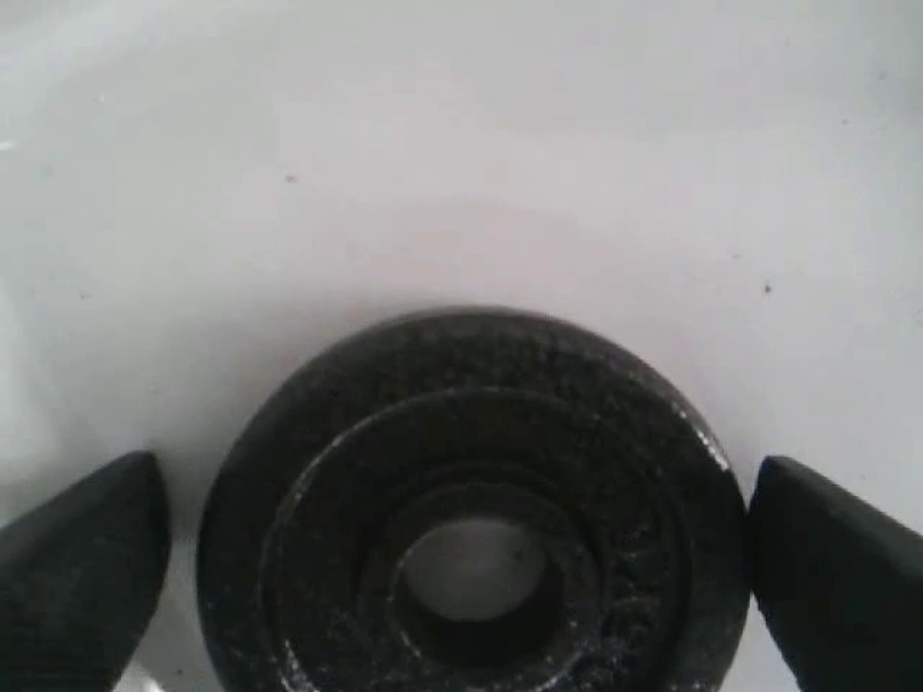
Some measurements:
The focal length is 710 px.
How far to the left or right of where the gripper is pointing is the plate at (476, 535)?
0.4 centimeters right.
Depth of the plate at (476, 535) from the viewer?
12.4 centimeters.
